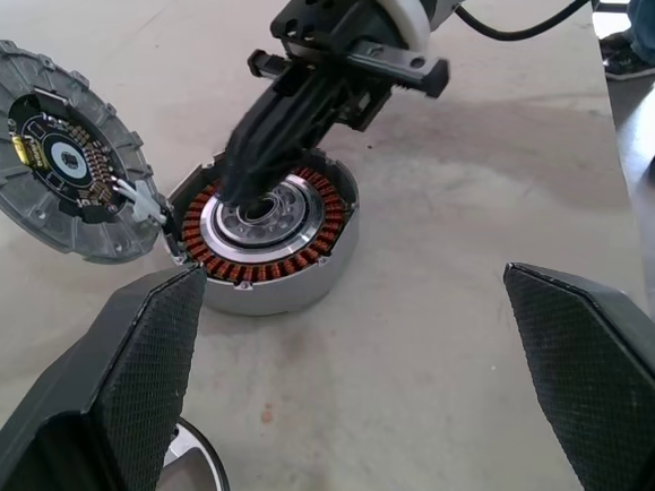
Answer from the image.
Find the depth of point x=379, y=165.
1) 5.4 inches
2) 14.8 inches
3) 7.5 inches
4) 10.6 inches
4)

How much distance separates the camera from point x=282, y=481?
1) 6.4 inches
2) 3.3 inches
1)

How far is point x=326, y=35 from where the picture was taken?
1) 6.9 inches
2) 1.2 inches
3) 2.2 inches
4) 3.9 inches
1)

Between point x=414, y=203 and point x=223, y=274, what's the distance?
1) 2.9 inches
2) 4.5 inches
2)

